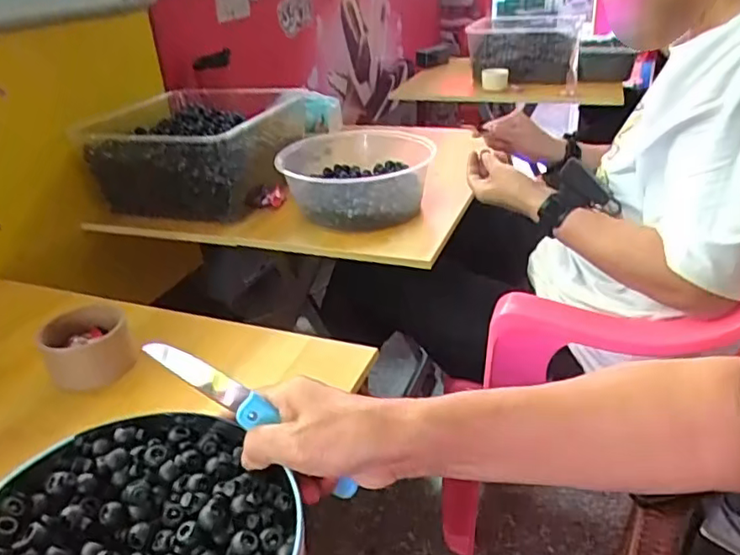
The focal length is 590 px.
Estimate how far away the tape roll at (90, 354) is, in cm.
60.3
